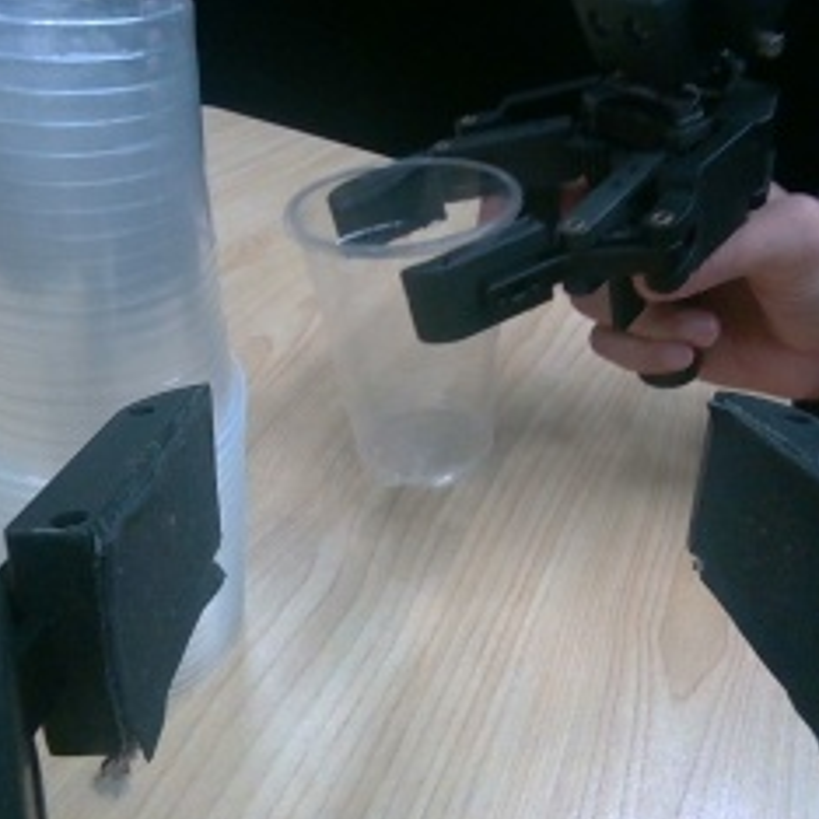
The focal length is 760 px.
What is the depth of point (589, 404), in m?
0.37
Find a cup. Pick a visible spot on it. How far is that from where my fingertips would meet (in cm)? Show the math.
Where the fingertips would meet: at (453, 467), depth ≈ 11.4 cm
Cup: at (418, 386), depth ≈ 23.6 cm
Forward = object depth - fingertip depth = 23.6 - 11.4 = 12.2 cm
Right of the fingertips ≈ 0.0 cm
Down from the fingertips ≈ -1.7 cm
Straight-line distance = sqrt(forward^2 + right^2 + down^2) = sqrt(12.2^2 + 0.0^2 + (-1.7)^2) = 12.3 cm
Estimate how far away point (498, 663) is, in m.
0.25
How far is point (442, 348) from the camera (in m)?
0.23
